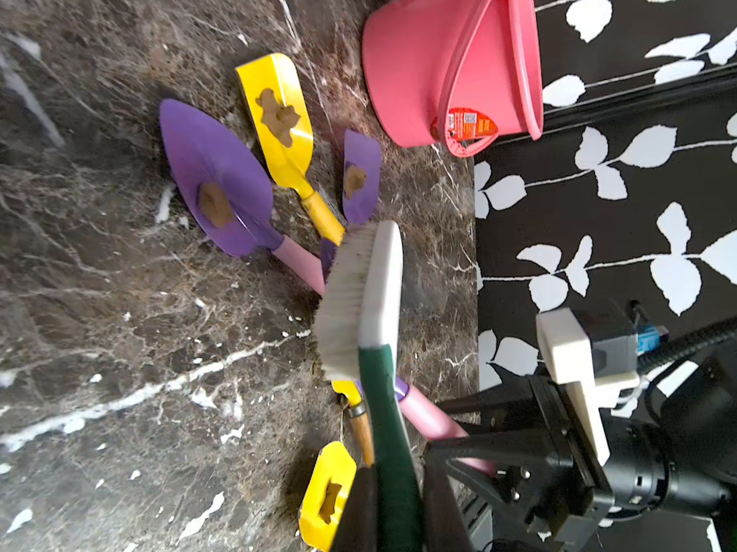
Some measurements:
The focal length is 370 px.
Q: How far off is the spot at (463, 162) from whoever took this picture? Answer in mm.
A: approximately 779mm
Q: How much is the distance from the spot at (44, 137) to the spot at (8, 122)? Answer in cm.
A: approximately 1.2cm
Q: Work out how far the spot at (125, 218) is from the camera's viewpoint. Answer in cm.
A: approximately 21.1cm
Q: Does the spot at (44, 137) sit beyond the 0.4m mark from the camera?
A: no
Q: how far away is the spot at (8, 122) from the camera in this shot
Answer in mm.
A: approximately 173mm
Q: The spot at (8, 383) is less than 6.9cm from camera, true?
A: no
